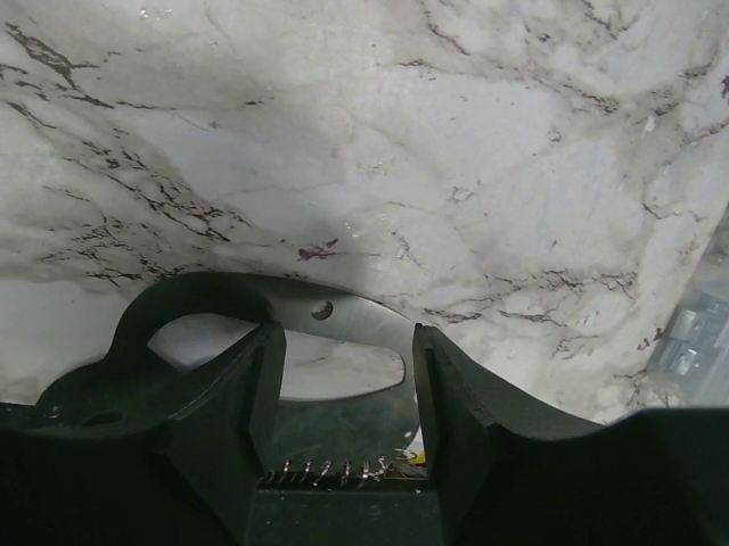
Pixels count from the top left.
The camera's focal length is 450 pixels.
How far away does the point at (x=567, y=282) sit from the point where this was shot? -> Depth: 21.2 cm.
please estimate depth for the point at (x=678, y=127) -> The depth is 19.7 cm.
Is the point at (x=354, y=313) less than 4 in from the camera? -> no
